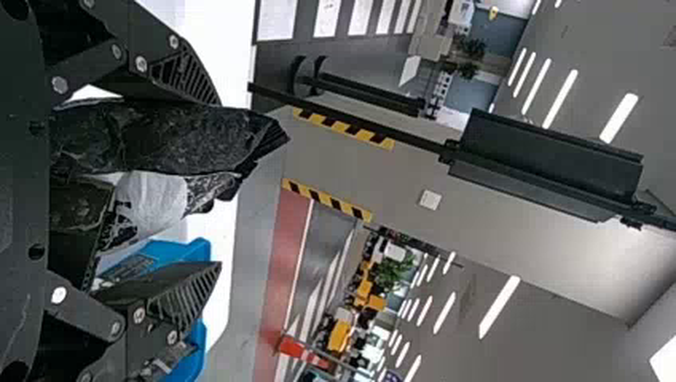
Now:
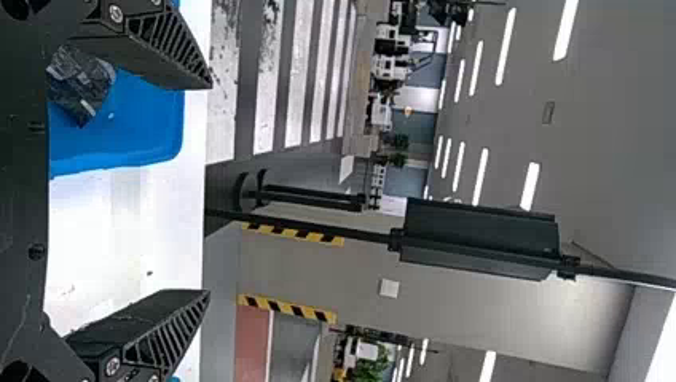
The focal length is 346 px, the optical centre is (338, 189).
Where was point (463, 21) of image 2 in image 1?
out of view
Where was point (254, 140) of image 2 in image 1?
[316, 22]
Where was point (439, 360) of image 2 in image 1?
[461, 274]
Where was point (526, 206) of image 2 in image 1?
[607, 139]
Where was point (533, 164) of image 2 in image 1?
[630, 96]
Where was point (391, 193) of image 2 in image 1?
[452, 105]
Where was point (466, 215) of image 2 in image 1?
[536, 139]
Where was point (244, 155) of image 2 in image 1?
[303, 36]
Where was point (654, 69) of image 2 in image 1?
out of view
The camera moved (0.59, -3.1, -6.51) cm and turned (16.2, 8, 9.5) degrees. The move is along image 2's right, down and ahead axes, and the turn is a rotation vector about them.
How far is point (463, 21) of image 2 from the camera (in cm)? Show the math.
Match in image 1: out of view, so can't triangulate
Depth ≈ 602.6 cm
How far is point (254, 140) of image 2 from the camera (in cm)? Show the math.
Match in image 1: (316, 22)
Lens distortion: small
Corrected for the turn = (316, 22) rotated by (-16.2, -8, -9.5) degrees = (253, 137)
Disparity in y = 137 - 140 = -3 px, too small to triangulate
Depth ≈ 259.6 cm
